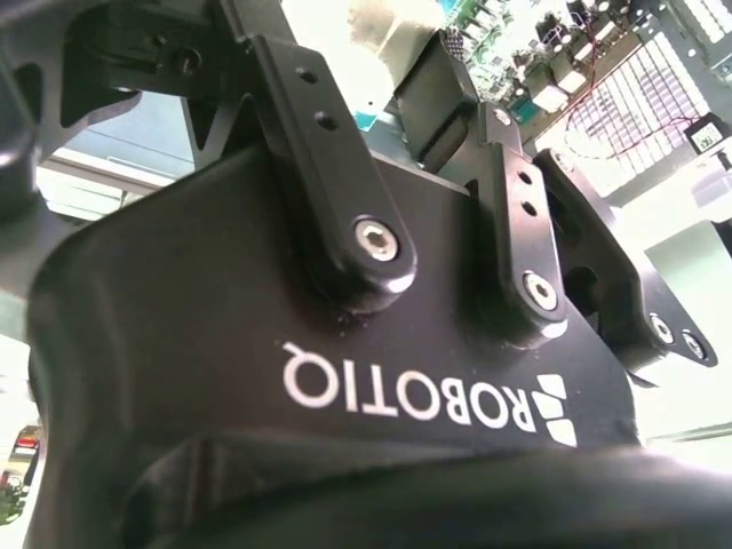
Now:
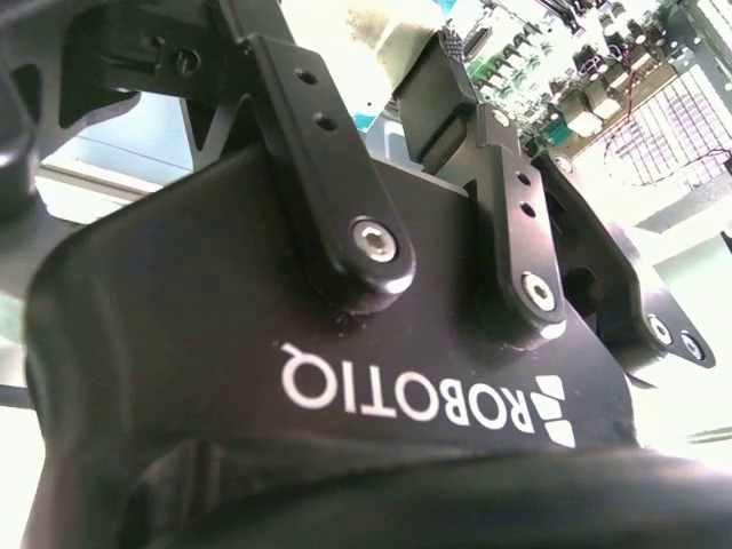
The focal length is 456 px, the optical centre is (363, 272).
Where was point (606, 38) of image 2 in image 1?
[569, 5]
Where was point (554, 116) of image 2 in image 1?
[519, 91]
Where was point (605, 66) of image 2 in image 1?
[569, 37]
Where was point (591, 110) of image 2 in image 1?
[556, 84]
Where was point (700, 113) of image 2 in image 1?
[664, 82]
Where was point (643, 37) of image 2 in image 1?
[606, 4]
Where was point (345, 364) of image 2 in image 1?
moved
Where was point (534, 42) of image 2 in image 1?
[493, 11]
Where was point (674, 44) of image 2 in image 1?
[639, 12]
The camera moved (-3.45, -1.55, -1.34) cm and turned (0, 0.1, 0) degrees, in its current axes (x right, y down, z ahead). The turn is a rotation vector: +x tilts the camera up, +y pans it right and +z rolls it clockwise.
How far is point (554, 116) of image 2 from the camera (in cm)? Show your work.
Same point in image 1: (519, 91)
Lens distortion: small
With the camera's turn undone = (519, 91) rotated by (0, -0.1, 0) degrees = (518, 91)
Disparity in x = 518 - 554 = -36 px
Pixels from centre = 518 - 363 = 155 px
Depth = (focal length · move right - pixels from centre · move ahead) / disparity = (456 · (-3.45) - 155 · (-1.34)) / (-36) = (-1573.2 - (-207.7)) / (-36) = -1365.5 / (-36) = 37.9 cm
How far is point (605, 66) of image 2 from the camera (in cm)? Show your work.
Same point in image 1: (569, 37)
Lens distortion: small
With the camera's turn undone = (569, 37) rotated by (0, -0.1, 0) degrees = (568, 37)
Disparity in x = 568 - 605 = -37 px
Pixels from centre = 568 - 363 = 205 px
Depth = (focal length · move right - pixels from centre · move ahead) / disparity = (456 · (-3.45) - 205 · (-1.34)) / (-37) = (-1573.2 - (-274.7)) / (-37) = -1298.5 / (-37) = 35.1 cm
